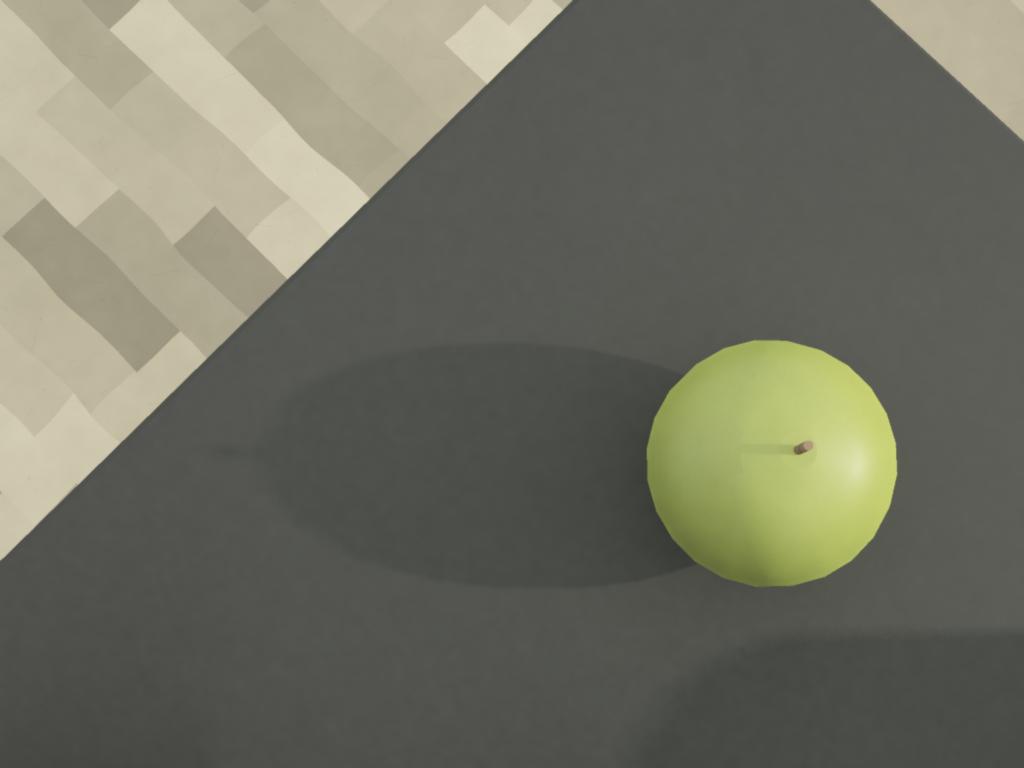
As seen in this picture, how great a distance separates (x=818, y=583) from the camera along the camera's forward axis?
0.454 meters

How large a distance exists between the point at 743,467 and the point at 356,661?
12.4cm

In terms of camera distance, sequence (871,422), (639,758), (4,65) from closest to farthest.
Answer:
(871,422) < (639,758) < (4,65)

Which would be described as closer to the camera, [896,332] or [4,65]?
[896,332]

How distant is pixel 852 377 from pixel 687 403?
4.4 cm

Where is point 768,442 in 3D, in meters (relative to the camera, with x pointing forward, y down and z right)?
(0.398, 0.015, 0.064)

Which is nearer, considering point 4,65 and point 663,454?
point 663,454

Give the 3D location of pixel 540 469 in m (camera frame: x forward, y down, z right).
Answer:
(0.454, 0.024, 0.008)

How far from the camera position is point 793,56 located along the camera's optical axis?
0.478 meters

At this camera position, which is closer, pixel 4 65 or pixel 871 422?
pixel 871 422

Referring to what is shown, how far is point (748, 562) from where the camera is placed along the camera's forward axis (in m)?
0.407

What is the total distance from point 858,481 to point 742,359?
0.043 meters

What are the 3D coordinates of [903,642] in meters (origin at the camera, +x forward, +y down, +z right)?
(0.453, 0.074, 0.112)

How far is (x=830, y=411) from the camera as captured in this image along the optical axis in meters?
0.401

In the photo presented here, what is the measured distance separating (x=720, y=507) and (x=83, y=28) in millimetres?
1014

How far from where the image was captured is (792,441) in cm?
39.8

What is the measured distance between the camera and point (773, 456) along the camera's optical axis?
1.303 feet

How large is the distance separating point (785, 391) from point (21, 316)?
952 mm

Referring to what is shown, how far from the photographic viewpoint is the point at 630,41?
0.476 metres

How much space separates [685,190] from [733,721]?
0.154m

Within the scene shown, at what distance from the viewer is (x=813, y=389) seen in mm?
404

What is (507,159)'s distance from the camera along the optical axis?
467 mm

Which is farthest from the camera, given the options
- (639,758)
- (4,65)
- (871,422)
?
(4,65)
